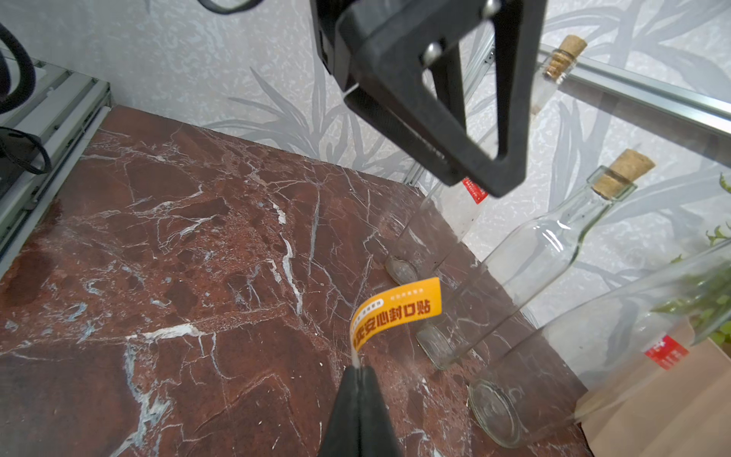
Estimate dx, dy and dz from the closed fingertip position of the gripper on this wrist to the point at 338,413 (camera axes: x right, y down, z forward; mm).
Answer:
(-6, -4, -25)

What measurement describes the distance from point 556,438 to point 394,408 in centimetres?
24.2

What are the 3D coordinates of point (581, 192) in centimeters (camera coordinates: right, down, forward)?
(20.0, -3.1, 22.8)

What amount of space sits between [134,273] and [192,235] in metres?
0.069

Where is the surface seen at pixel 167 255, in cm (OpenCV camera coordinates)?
(-19.9, 2.5, 26.9)

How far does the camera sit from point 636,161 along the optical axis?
0.661ft

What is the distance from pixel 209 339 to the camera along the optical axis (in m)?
0.230

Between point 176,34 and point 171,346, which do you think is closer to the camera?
point 171,346

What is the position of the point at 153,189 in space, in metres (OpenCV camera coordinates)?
(-0.256, -0.048, 0.323)

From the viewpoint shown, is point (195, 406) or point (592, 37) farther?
point (592, 37)

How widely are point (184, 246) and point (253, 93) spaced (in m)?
0.379

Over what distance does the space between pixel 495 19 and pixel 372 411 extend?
0.416 ft

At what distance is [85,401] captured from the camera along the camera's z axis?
0.170 metres

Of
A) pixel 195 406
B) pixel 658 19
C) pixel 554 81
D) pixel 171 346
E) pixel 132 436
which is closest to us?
pixel 132 436

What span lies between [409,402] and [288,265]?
20.2cm

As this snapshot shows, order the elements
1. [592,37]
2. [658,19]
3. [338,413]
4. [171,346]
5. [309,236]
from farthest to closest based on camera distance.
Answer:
[592,37] > [658,19] > [309,236] > [171,346] > [338,413]

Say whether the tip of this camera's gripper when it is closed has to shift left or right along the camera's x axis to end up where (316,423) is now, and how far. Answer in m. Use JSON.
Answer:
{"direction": "left", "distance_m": 0.035}

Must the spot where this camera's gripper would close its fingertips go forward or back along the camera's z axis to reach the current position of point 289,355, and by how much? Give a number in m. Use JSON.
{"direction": "forward", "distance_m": 0.157}

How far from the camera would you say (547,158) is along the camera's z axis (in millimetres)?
542

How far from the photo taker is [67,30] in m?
0.395

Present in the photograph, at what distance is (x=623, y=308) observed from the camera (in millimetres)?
215

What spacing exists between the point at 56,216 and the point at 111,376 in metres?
0.170

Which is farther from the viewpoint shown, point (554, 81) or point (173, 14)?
point (173, 14)

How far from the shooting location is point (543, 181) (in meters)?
0.545

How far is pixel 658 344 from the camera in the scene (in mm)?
194

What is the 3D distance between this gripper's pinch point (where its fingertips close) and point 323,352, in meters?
0.191

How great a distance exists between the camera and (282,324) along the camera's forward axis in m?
0.272
